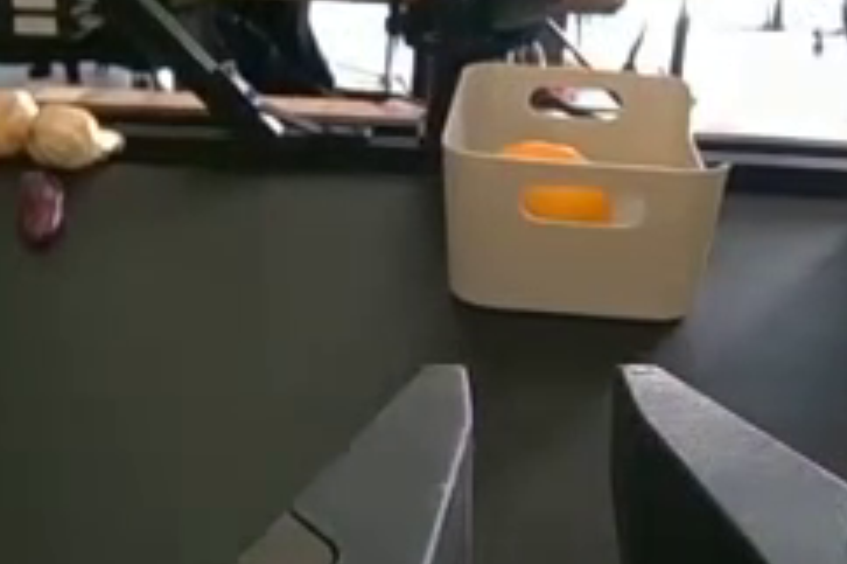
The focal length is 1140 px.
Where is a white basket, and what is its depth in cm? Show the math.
Position in the image: (614, 271)
Edge pixels: (445, 182), (717, 204)
Size in pixels = sqrt((717 - 445)^2 + (204 - 182)^2) = 273 px
Real size ≈ 13.0 cm
Distance = focal length * real size / size in pixels = 1140 * 13.0 / 273 = 54.3 cm
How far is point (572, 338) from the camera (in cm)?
54.3
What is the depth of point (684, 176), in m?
0.537
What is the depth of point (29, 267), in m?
0.596
